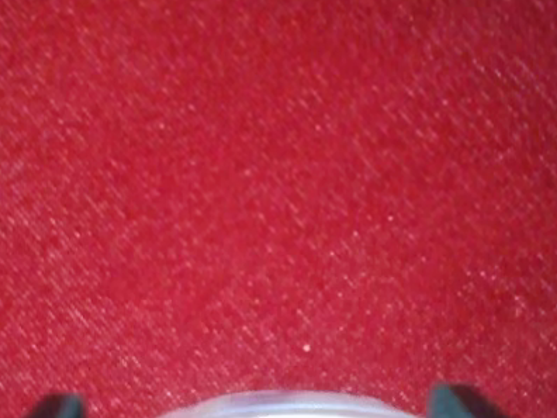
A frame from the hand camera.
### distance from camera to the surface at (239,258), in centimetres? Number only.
15.3

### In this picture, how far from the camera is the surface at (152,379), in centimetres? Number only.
14.7

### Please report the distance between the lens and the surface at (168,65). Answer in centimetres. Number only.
15.8

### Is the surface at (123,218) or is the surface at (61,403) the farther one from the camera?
surface at (123,218)

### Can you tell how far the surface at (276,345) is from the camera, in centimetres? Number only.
15.1

